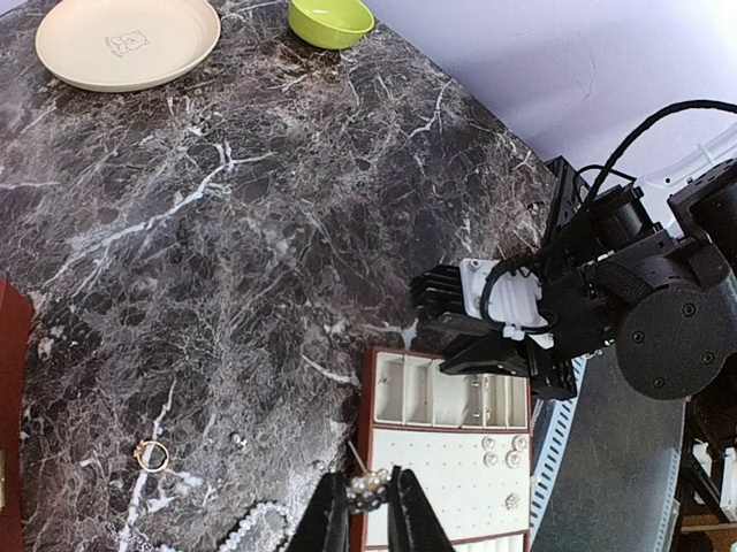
Prompt: The surface at [310, 206] or the surface at [281, 44]: which one is nearer the camera?
Response: surface at [310, 206]

Prompt: What distance is there between the surface at [310, 206] and the pearl-cluster earring @ [370, 488]? Report lengths in m. Just the number.
Response: 0.292

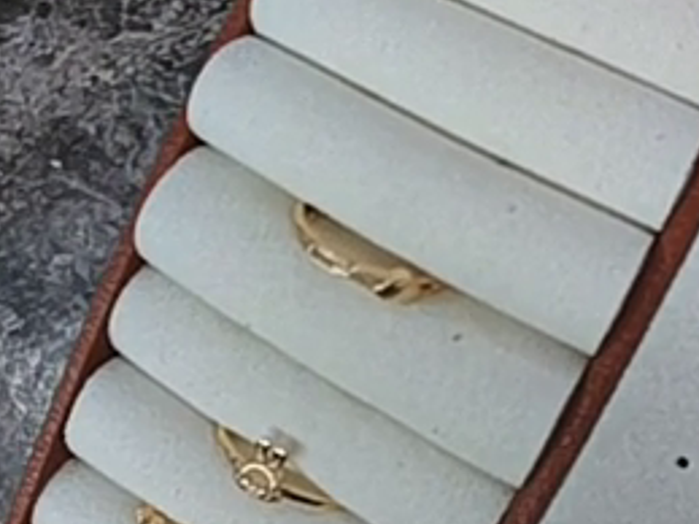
Prompt: What distance is there between the cream slotted tray @ [638, 355] and the surface at [344, 436]? Report lengths in m. Just the number.
Response: 0.036

